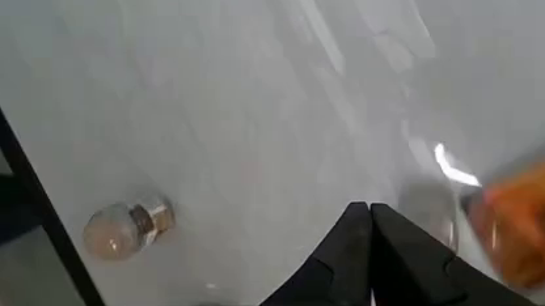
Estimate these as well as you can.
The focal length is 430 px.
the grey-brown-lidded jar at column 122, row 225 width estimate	0.038 m.
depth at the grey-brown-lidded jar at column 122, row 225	0.300 m.
